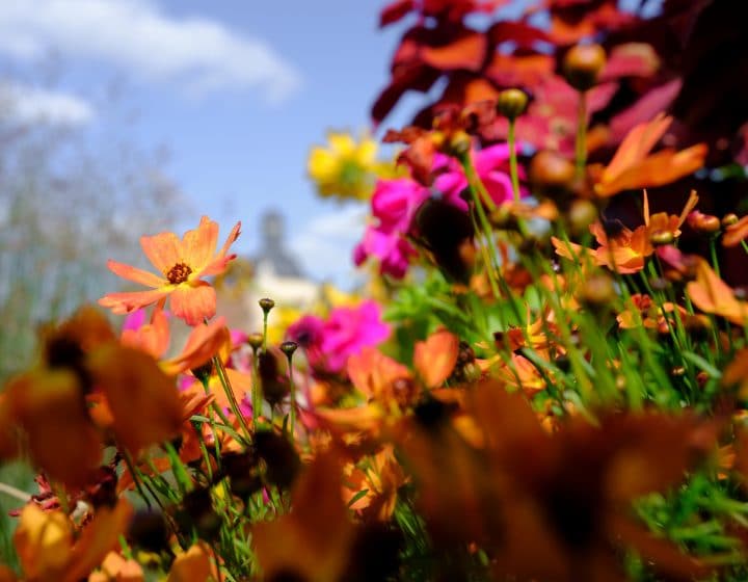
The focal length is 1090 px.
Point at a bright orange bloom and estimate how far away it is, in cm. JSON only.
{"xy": [628, 240], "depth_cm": 33.8}
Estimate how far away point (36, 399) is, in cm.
25.4
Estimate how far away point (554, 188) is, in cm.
27.2
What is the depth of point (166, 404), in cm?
25.2
